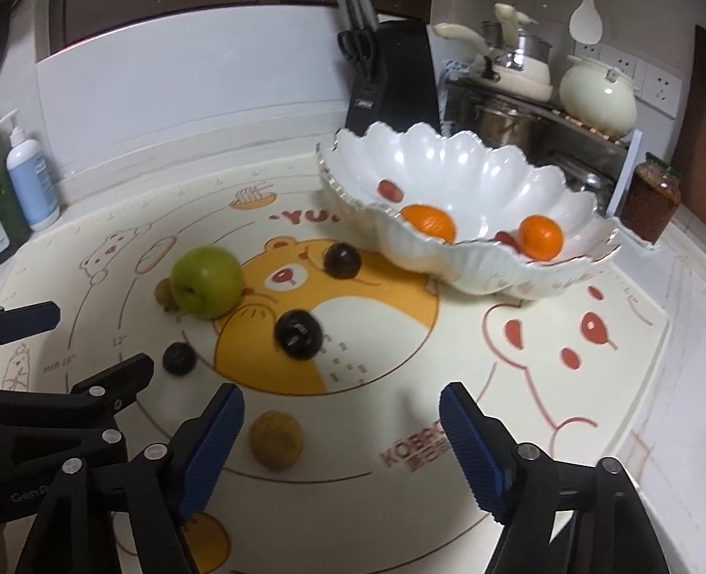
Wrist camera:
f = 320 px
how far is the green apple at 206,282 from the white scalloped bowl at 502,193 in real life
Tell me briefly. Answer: It comes to 33.7 centimeters.
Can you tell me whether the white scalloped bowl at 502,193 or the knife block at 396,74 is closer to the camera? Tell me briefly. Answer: The white scalloped bowl, by the look of it.
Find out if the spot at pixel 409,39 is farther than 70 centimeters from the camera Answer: no
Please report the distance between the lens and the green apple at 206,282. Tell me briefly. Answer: I'd say 17.7 centimeters.
